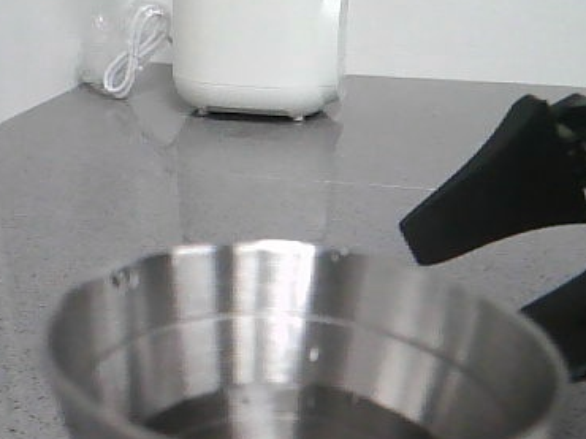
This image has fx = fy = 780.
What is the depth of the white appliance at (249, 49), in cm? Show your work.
True span: about 20.3 cm
Edge pixels: (175, 49), (344, 49)
Span in pixels = 344 - 175 = 169 px
Distance from the camera = focal length * true span / span in pixels = 780 * 20.3 / 169 = 93.7 cm
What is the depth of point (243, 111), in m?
0.948
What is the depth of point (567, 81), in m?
1.207
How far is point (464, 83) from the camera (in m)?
1.211
